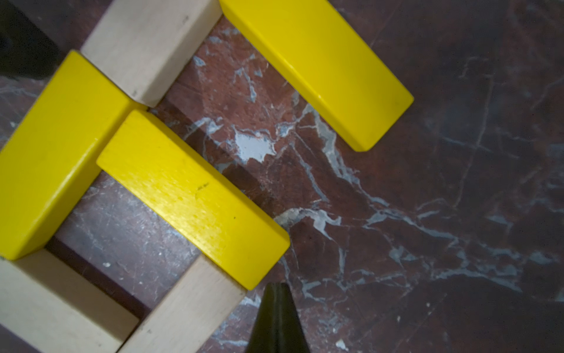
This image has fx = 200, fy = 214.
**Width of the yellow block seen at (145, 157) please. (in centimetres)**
3.1 cm wide.

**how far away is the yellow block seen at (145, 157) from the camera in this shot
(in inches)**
3.5 in, roughly.

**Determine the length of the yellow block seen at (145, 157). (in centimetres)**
Best guess, 9.0 cm.

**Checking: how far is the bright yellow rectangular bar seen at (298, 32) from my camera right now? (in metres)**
It's roughly 0.083 m from the lens.

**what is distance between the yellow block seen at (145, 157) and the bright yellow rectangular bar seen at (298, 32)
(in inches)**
Around 3.3 in.

